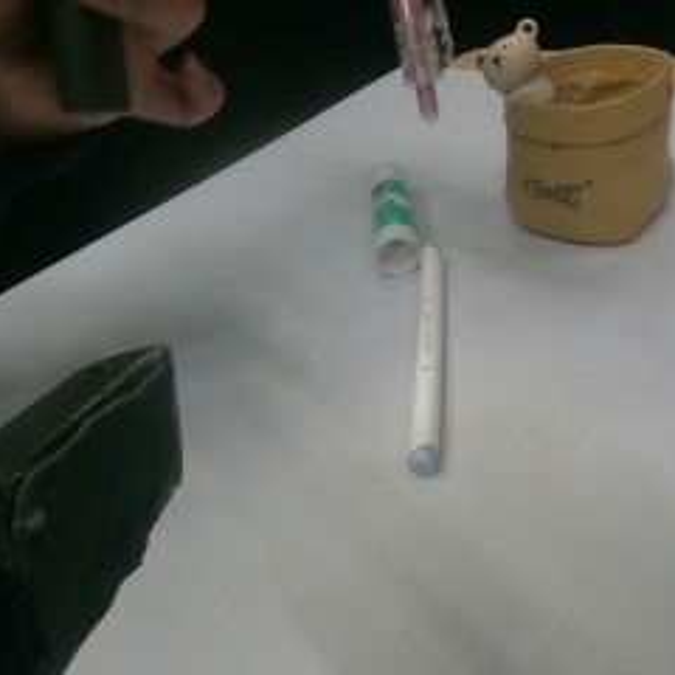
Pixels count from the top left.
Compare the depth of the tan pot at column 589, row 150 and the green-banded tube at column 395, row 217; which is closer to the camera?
The tan pot.
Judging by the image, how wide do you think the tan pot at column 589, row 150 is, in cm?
About 7.5 centimetres.
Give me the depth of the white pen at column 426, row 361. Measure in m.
About 0.268 metres.
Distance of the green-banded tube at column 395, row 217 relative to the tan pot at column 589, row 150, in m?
About 0.112 metres.
